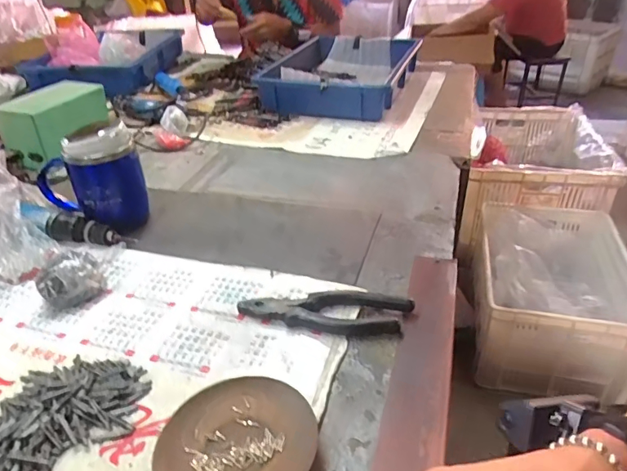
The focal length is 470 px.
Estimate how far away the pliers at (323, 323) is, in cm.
46.2
